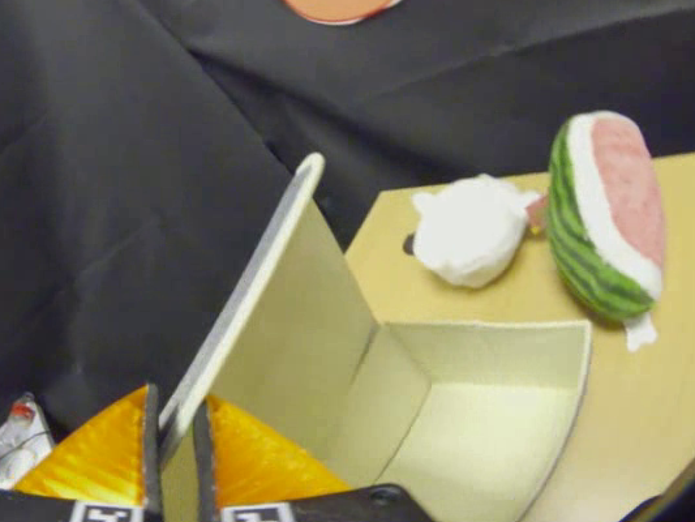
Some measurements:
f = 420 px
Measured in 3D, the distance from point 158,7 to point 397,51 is 59.4 cm.
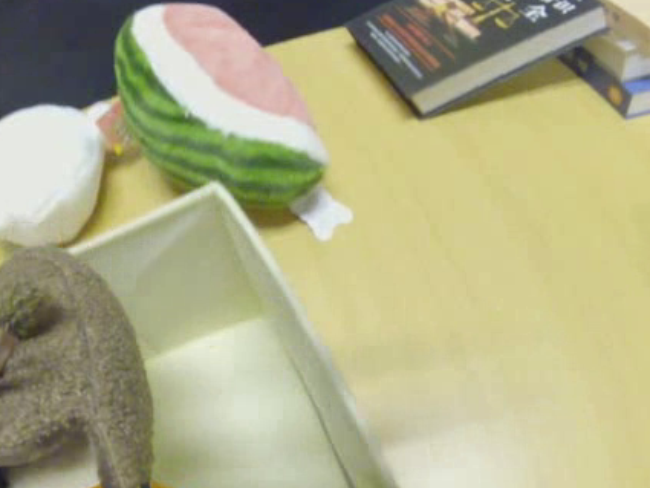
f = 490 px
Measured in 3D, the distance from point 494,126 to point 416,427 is 34.4 cm.
